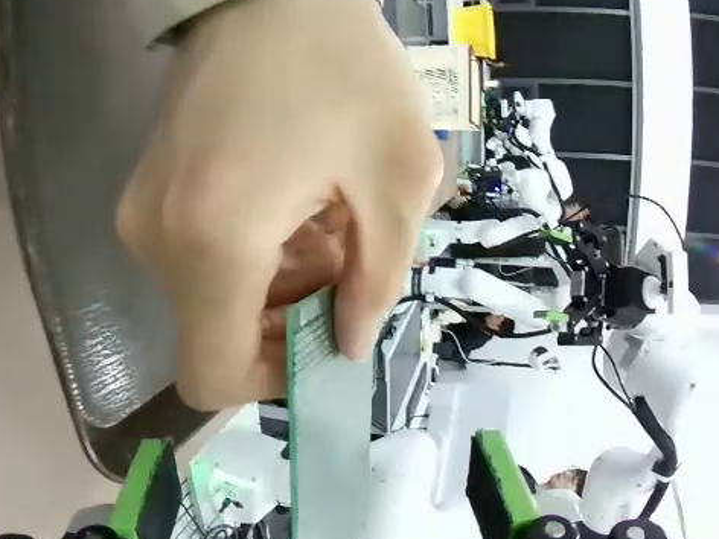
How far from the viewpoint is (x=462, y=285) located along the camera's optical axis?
1923mm

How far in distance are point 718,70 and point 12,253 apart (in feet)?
17.581

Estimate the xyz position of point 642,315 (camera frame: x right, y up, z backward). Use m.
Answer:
(0.346, -0.055, -0.612)

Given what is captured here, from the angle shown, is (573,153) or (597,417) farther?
(573,153)

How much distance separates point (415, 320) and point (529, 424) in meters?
1.741

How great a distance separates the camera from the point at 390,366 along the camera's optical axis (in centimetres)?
206.9

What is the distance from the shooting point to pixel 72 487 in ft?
1.497

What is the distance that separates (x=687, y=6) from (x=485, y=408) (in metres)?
4.107

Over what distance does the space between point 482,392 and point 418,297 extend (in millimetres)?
750

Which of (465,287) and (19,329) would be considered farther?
(465,287)

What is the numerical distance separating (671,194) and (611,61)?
1309mm

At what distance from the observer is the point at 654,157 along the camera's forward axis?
4436mm

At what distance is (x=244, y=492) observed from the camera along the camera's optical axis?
0.919 m

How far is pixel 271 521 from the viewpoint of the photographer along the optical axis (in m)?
1.140

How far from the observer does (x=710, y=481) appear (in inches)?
113.98

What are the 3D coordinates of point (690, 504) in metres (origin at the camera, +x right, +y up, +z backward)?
(2.092, -1.444, -2.780)

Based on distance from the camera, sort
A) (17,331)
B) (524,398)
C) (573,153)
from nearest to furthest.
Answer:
(17,331) → (524,398) → (573,153)

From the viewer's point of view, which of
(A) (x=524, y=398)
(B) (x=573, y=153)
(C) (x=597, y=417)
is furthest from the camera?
(B) (x=573, y=153)

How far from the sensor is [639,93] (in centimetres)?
433.1

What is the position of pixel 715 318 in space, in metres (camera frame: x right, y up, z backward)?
(3.412, -0.456, -4.494)

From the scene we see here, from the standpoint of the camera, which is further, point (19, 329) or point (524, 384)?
point (524, 384)

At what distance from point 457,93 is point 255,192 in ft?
5.642

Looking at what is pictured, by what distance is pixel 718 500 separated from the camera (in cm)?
275.0
